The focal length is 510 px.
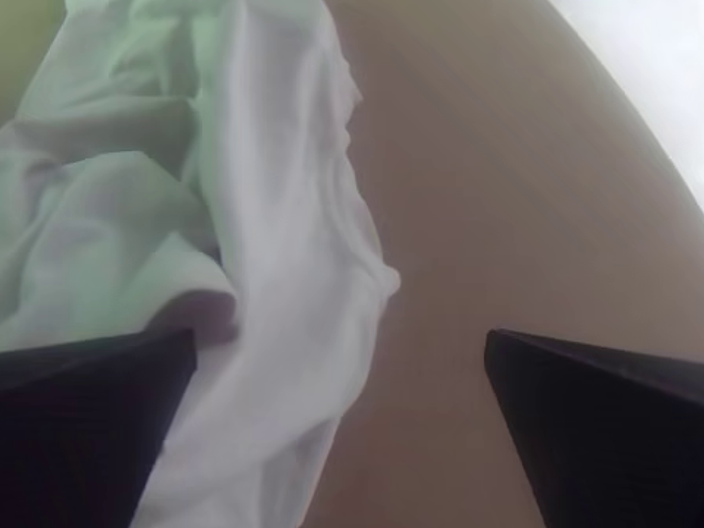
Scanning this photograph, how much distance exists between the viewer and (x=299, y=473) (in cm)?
24.8

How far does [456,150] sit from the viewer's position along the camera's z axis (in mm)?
355

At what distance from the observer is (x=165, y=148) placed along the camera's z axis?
0.29 m

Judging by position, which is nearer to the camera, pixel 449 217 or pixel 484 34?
pixel 449 217

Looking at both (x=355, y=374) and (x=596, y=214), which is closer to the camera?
(x=355, y=374)

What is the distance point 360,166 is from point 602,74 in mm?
290

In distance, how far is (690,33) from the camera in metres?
0.49

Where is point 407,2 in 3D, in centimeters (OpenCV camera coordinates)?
(5.0, -23.1, 40.4)

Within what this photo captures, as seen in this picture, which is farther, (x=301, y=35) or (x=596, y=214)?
(x=596, y=214)

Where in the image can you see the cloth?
(285, 169)

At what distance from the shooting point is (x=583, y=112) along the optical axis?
402mm

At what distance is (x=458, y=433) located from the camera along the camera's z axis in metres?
0.29

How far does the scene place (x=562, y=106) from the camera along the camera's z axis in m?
0.40

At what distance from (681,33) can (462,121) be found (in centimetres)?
42.0

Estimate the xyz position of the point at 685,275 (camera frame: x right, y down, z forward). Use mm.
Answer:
(288, 17, 368)

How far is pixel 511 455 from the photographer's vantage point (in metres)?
0.29

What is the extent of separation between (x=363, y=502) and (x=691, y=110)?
0.63 meters

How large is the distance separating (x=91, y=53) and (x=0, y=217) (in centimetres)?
16.9
